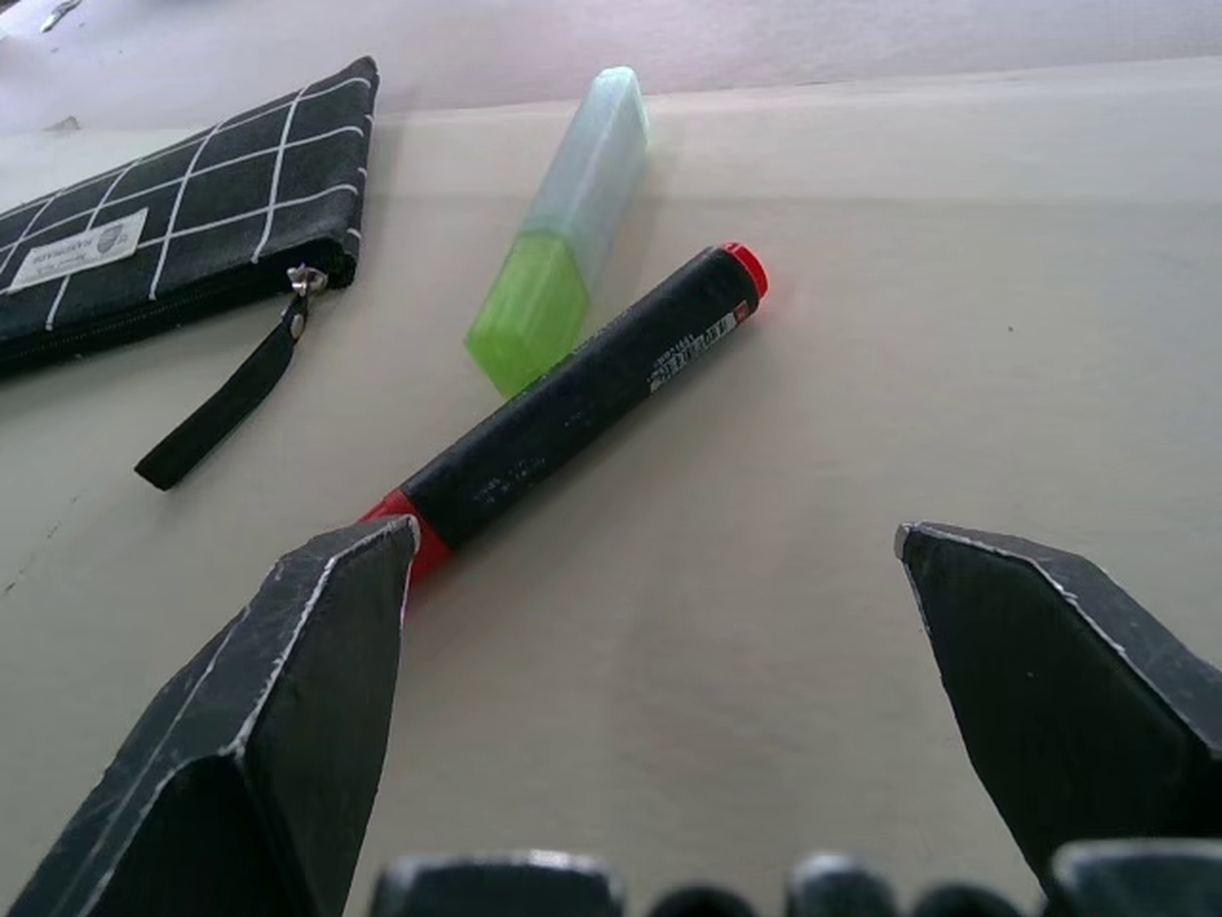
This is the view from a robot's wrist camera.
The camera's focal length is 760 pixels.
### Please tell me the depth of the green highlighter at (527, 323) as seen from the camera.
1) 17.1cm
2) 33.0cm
1

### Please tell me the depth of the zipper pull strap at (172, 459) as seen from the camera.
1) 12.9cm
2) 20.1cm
2

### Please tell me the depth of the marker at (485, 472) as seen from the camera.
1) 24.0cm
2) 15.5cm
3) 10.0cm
2

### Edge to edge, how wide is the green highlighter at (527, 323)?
2.3cm

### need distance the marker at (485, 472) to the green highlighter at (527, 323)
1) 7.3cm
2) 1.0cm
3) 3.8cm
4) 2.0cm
3

